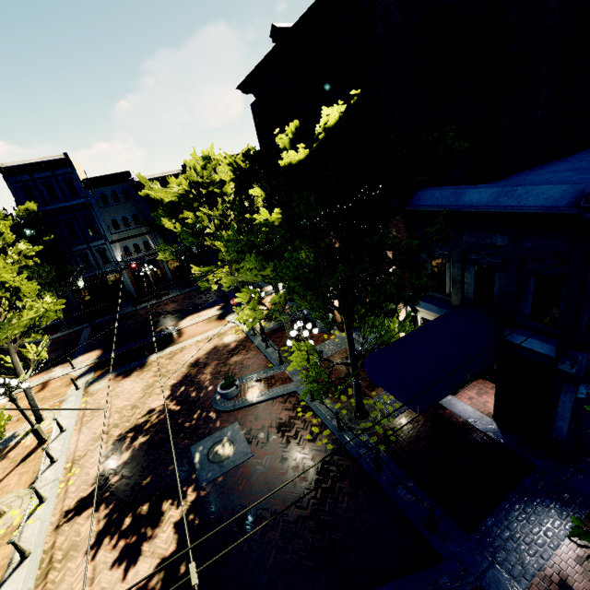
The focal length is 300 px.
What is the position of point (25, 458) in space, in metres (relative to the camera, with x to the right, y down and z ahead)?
(-12.02, 7.29, 13.15)

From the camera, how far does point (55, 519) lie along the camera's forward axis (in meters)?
10.3

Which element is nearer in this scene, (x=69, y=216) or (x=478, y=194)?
(x=478, y=194)

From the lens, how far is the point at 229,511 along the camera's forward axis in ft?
30.7

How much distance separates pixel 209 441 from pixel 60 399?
432 inches

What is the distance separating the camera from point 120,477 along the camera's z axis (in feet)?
37.2

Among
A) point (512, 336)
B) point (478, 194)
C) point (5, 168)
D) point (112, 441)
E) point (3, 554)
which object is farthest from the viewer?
point (5, 168)

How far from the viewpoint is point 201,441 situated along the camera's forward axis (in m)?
12.2

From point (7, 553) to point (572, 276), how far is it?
17.7 meters

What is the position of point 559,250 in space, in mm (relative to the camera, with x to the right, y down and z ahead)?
(6257, -1059, 6988)

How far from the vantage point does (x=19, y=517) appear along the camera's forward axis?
1044 centimetres

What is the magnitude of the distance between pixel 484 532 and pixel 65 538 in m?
12.6

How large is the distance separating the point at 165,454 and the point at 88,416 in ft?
20.5

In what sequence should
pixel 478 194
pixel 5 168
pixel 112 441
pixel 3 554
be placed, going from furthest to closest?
pixel 5 168 > pixel 112 441 > pixel 3 554 > pixel 478 194

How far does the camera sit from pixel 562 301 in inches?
291

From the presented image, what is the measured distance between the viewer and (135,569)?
8.41 meters

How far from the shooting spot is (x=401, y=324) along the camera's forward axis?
377 inches

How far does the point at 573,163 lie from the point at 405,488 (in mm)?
14133

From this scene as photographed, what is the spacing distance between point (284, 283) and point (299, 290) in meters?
0.44

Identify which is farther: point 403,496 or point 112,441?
point 112,441

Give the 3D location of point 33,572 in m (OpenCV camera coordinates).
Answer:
(-7.73, 8.22, 8.73)

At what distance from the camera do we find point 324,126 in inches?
257

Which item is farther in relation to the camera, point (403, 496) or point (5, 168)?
point (5, 168)
